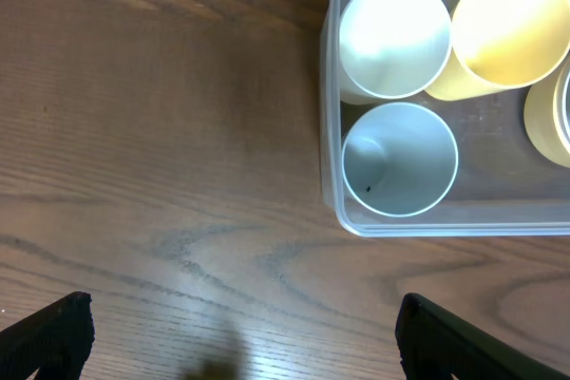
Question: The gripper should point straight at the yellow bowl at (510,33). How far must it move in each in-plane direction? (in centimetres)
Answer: right: 19.2, then up: 6.6

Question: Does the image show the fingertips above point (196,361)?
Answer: yes

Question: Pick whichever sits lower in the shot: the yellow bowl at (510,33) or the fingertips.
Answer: the fingertips

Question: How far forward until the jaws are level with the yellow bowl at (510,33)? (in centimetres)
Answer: 19.5

